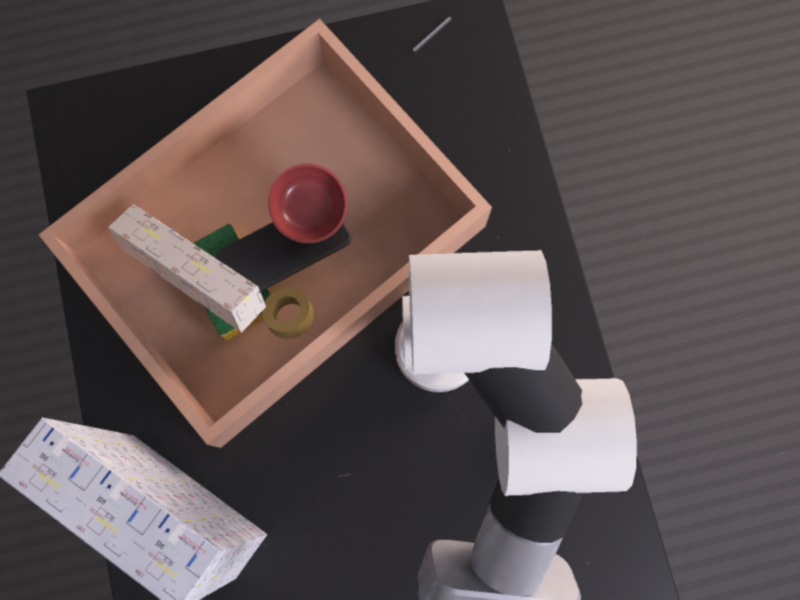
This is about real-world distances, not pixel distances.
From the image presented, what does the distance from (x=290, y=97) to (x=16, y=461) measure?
1.810 ft

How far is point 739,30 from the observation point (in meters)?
2.143

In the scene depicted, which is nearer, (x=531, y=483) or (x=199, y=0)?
(x=531, y=483)

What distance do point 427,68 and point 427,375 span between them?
387 millimetres

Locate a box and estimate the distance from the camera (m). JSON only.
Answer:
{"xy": [133, 508], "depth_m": 0.736}

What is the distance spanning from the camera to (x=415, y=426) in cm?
101.8

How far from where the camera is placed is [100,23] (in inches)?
84.22

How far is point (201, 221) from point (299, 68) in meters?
0.218

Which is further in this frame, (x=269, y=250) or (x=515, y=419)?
(x=269, y=250)

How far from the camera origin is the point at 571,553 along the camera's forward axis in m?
0.991

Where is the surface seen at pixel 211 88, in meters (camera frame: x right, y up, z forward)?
(-0.232, 0.260, 1.102)

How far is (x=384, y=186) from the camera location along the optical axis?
1074mm

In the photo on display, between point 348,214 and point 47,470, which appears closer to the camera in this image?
point 47,470

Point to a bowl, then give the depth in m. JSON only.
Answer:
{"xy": [307, 203], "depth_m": 1.008}

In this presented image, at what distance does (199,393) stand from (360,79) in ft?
1.323

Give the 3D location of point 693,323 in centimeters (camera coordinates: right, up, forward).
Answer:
(65.4, -5.2, 199.7)

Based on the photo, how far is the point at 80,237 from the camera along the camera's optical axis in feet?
3.381

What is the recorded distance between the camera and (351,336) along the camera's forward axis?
102.8 centimetres

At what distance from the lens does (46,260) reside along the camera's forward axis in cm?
202.0
